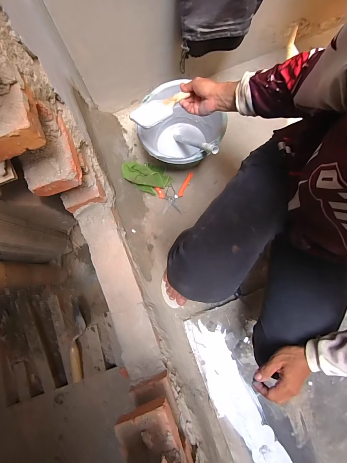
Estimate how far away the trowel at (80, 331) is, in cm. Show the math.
Opposite edges: (77, 303), (73, 383)
Real size ~ 27.9 cm
Apparent size = sqrt((77 - 73)**2 + (383 - 303)**2) = 80 px
Focal length ~ 240 px
Distance from the camera = focal length * real size / apparent size = 240 * 27.9 / 80 = 83.7 cm
